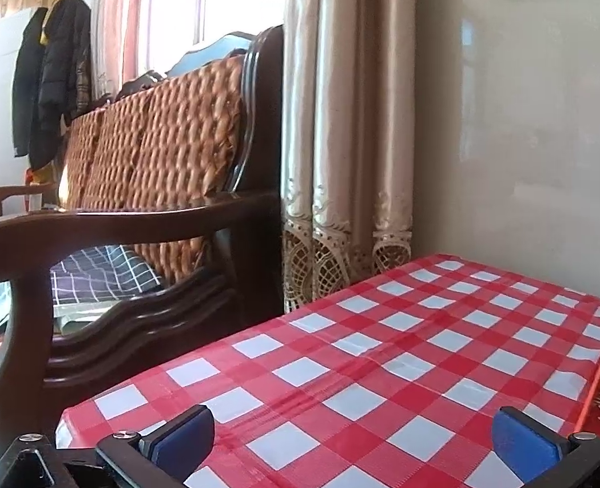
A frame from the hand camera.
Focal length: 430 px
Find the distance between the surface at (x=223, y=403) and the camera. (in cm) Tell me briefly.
The camera is 27.2 cm from the surface at (x=223, y=403).
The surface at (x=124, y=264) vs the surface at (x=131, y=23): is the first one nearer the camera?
Yes.
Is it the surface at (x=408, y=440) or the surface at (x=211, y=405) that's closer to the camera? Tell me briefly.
Should be the surface at (x=408, y=440).
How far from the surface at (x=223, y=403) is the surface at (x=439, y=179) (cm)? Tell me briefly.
About 49.2 cm, straight-line.
